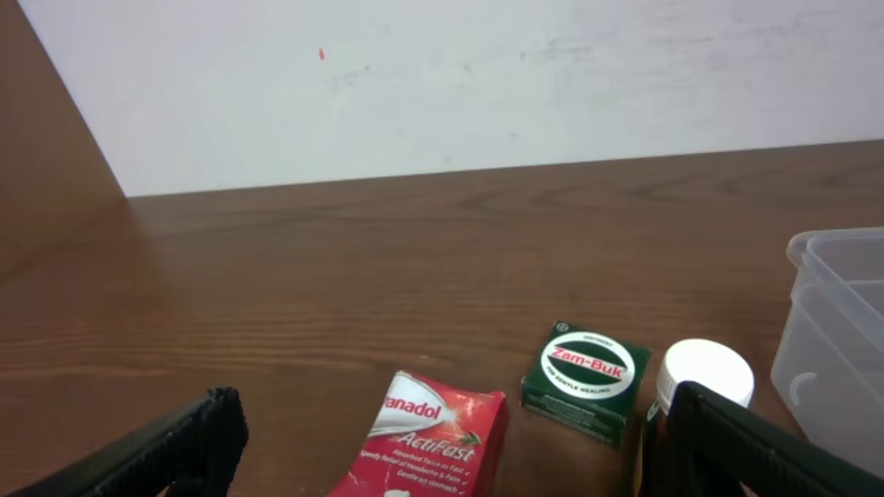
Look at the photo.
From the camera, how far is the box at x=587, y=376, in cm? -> 26.9 cm
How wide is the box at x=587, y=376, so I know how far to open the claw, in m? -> 0.062 m
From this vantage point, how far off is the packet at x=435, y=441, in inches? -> 9.1 in
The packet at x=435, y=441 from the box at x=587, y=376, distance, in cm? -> 10.1 cm
